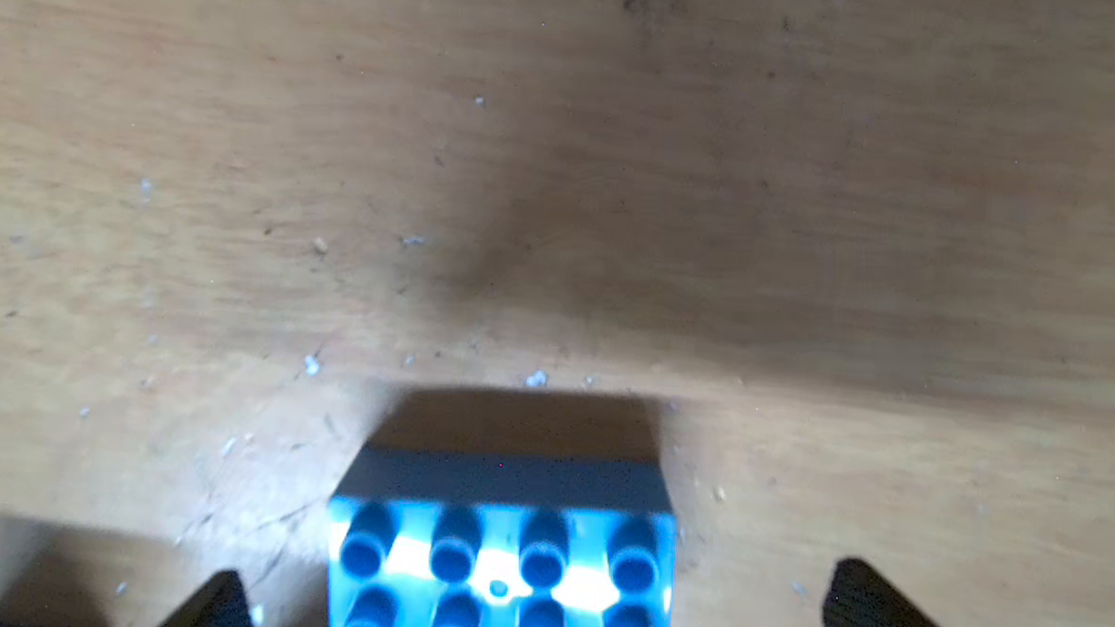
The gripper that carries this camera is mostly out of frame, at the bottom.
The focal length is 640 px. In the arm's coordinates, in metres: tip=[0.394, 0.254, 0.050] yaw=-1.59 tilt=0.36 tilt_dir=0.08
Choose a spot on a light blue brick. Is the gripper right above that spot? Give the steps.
Light blue brick: pixel (496, 593)
Spot straight below the gripper: (531, 533)
Offset right in the picture ≈ -0.007 m
Offset up in the picture ≈ -0.012 m
Picture right, in the arm's axes = (cos(yaw), sin(yaw)) = (cos(-1.59), sin(-1.59)) = (-0.019, -1.000)
Picture up, in the arm's axes = (-sin(yaw), cos(yaw)) = (1.000, -0.019)
Move = offset right * picture right + offset up * picture up = -0.007 * (-0.019, -1.000) + (-0.012) * (1.000, -0.019) = (-0.012, 0.007) m
Target = tip + move = (0.394, 0.254) + (-0.012, 0.007) = (0.382, 0.261) m
Distance to move = sqrt((-0.012)^2 + 0.007^2) = 0.014 m
Lined up (within 0.02 m)? 0.014 < 0.02, so yes
